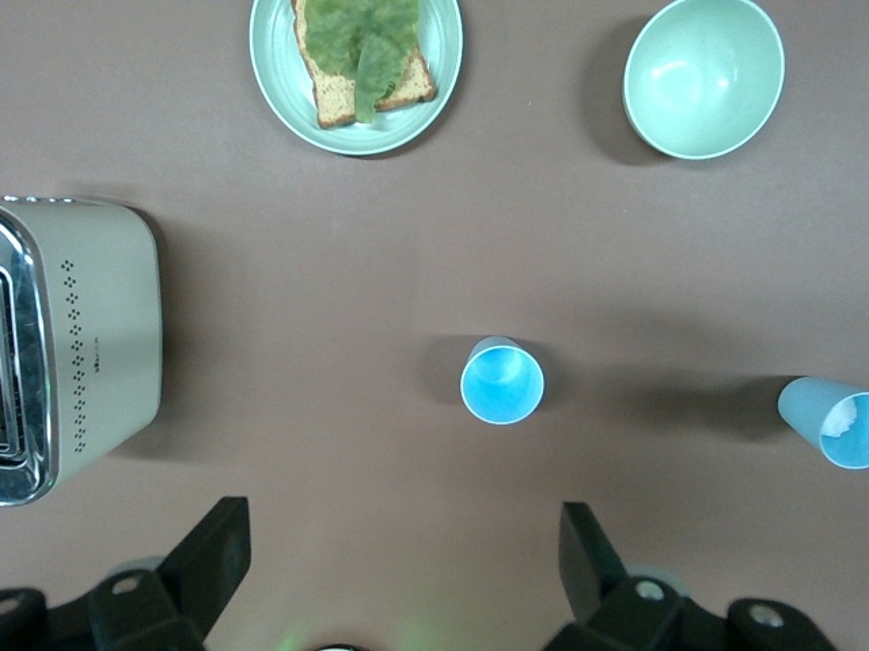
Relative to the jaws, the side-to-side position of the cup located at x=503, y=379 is 79mm right.
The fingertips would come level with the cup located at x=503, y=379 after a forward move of 402mm.
